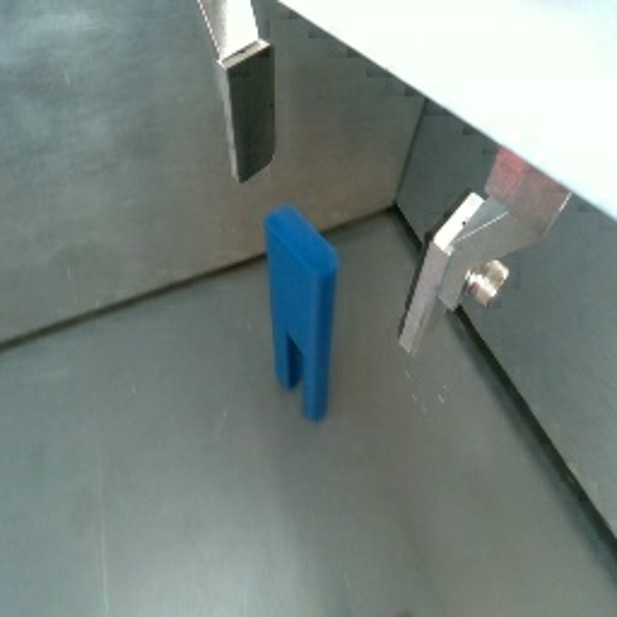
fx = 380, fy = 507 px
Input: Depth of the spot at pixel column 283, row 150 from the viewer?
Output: approximately 288 mm
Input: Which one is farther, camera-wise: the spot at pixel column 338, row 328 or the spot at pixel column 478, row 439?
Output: the spot at pixel column 338, row 328
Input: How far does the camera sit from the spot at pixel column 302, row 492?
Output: approximately 214 mm
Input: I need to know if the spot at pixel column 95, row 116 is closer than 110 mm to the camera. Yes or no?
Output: no
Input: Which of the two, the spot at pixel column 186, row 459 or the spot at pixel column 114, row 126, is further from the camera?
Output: the spot at pixel column 114, row 126
